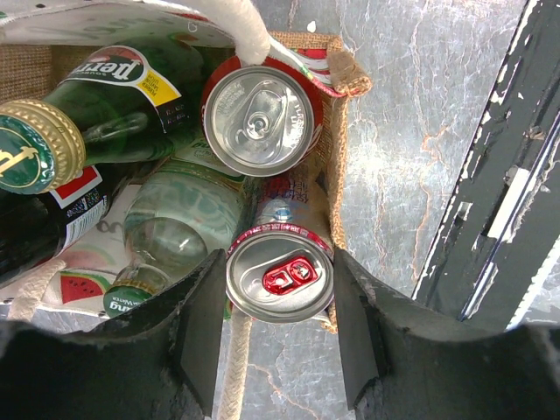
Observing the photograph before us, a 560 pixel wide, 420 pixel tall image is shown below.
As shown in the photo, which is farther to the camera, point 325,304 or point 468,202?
point 468,202

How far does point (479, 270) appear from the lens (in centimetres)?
34.2

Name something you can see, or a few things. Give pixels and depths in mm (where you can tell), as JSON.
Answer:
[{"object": "green bottle", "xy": [105, 96], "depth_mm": 134}, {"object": "clear bottle", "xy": [175, 227]}]

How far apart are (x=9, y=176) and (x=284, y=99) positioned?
10.9 centimetres

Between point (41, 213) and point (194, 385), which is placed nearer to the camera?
point (194, 385)

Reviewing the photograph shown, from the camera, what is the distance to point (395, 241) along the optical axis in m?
0.330

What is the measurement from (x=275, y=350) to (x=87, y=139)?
0.336 metres

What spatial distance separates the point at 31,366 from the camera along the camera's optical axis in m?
0.036

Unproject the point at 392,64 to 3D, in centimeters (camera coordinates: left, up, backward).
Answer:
(-8.2, 11.1, -26.0)

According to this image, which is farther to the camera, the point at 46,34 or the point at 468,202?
the point at 468,202

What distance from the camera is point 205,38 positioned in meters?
0.223

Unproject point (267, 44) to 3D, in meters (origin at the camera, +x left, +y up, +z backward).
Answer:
(0.006, 0.057, -0.116)

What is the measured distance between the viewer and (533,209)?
1.020 feet

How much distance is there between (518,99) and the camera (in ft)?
0.886

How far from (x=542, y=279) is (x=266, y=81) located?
1.168 feet

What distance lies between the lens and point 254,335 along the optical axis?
1.259 feet

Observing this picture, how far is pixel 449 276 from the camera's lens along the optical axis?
0.346 metres

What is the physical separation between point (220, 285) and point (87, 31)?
0.154 meters
